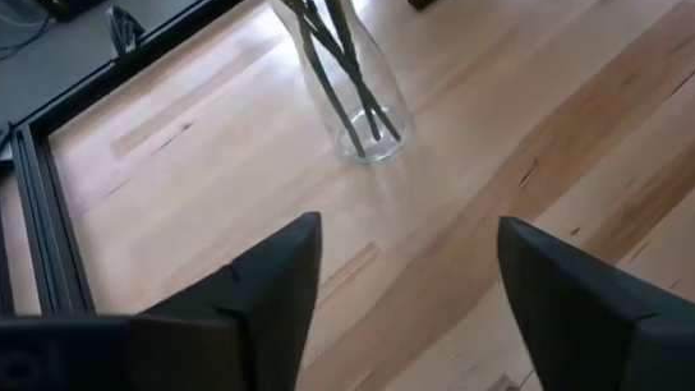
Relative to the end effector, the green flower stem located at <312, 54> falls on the left.
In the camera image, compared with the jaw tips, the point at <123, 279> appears lower.
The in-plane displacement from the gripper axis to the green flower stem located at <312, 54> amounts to 46 millimetres left and 35 millimetres up.
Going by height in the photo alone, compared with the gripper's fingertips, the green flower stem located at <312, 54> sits higher.
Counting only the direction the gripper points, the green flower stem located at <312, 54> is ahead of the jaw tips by 130 millimetres.
